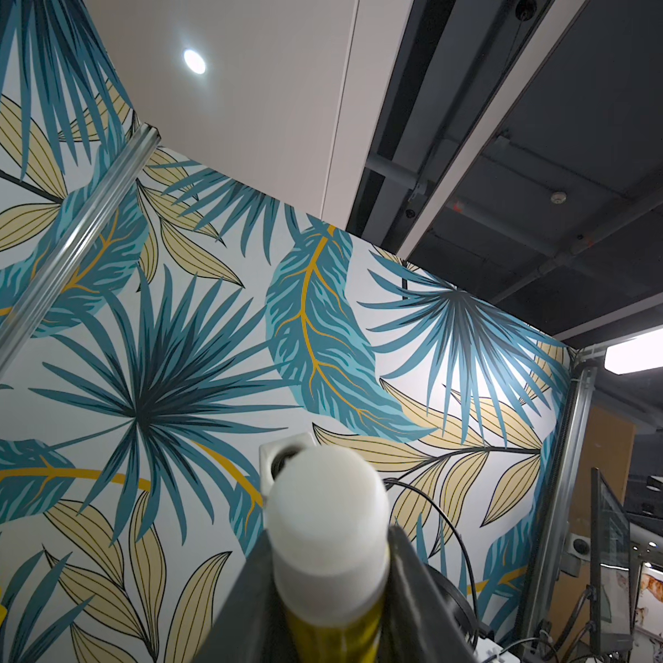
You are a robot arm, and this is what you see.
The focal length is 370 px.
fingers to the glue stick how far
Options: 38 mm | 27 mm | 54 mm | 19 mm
38 mm
